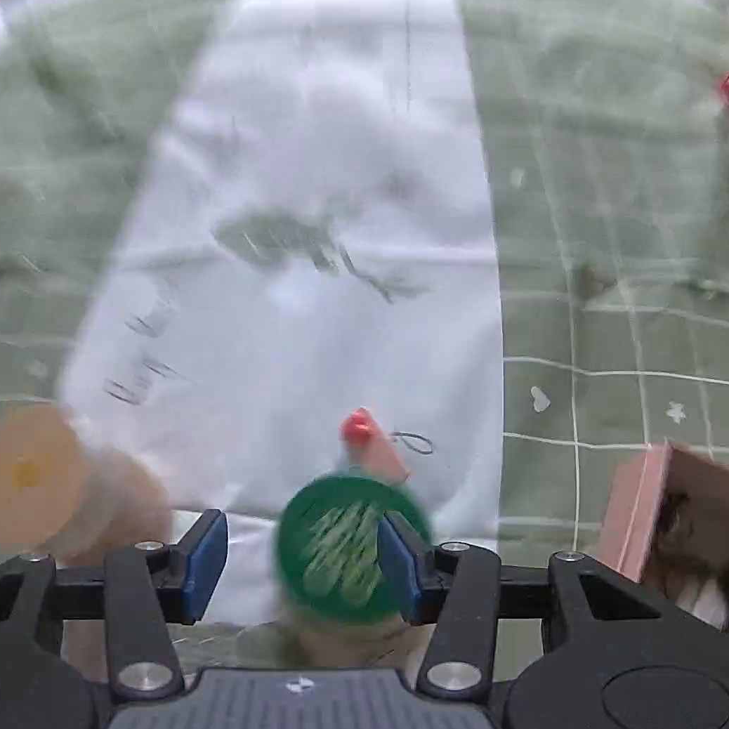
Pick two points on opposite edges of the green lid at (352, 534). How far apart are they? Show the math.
Physical span ≈ 5.9 cm
Endpoints: (316, 612), (378, 480)
Span in pixels = √((378 - 316)² + (612 - 480)²) = 146 px
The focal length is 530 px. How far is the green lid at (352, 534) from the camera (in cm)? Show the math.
Distance = focal length × physical span / span in pixels = 530 × 5.9 / 146 = 21.4 cm
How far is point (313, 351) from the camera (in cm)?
32.5
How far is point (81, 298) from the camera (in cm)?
37.9
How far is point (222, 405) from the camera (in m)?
0.322
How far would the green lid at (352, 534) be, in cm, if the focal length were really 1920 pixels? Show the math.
Distance = focal length × physical span / span in pixels = 1920 × 5.9 / 146 = 77.6 cm
